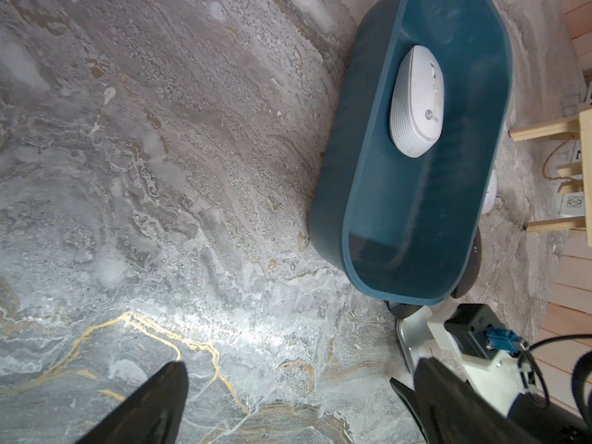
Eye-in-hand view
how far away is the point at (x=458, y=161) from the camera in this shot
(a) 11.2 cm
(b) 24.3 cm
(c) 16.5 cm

(b) 24.3 cm

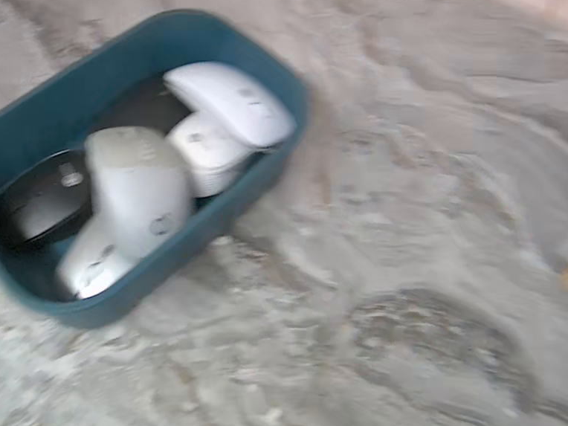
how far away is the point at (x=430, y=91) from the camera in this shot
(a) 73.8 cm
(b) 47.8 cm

(b) 47.8 cm

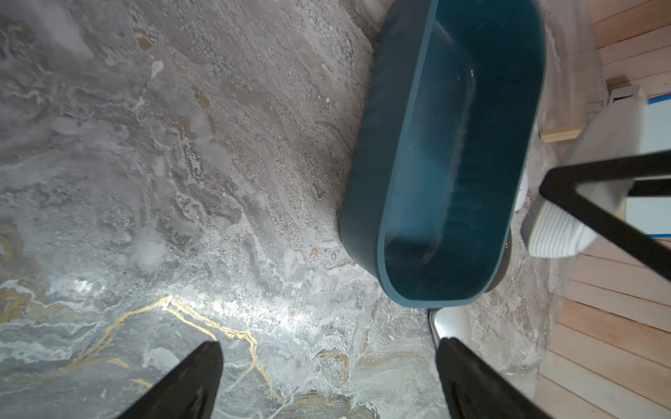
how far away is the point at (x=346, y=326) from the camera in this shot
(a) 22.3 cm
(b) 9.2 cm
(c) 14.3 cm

(a) 22.3 cm

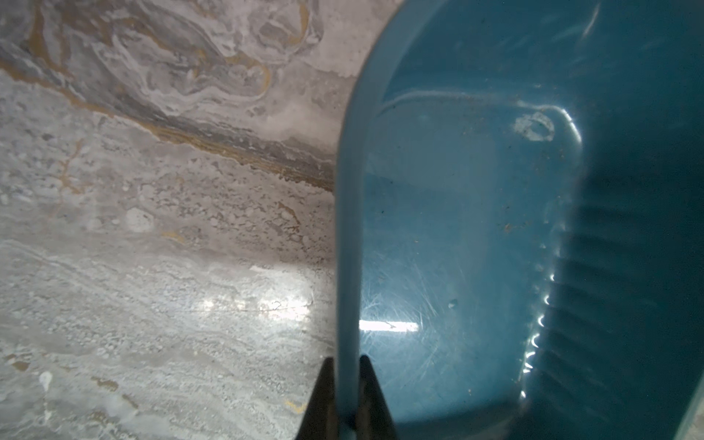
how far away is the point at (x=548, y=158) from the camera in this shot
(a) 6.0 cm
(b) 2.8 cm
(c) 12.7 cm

(c) 12.7 cm

